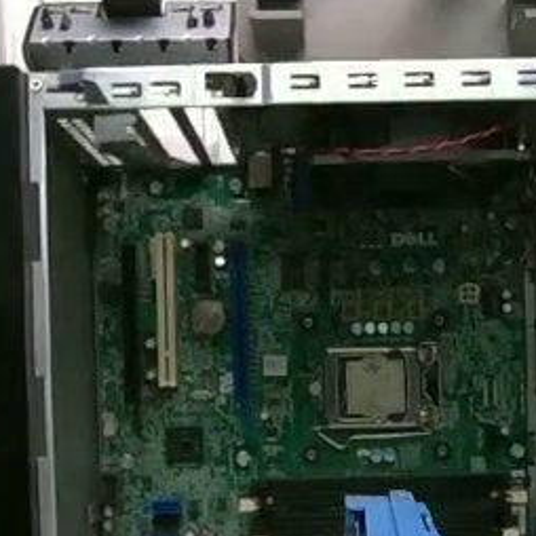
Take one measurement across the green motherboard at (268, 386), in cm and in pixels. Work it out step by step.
Actual size ≈ 24.2 cm
Edges: (100, 386), (528, 386)
Size in pixels = 528 − 100 = 428 px
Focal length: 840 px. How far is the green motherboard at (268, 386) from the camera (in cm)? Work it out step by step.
Distance from the camera = focal length × actual size / size in pixels = 840 × 24.2 / 428 = 47.5 cm
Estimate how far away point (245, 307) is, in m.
0.47
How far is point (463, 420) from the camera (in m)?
0.47
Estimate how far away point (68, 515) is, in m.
0.42
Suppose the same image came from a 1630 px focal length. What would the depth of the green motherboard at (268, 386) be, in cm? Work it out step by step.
Distance from the camera = focal length × actual size / size in pixels = 1630 × 24.2 / 428 = 92.2 cm
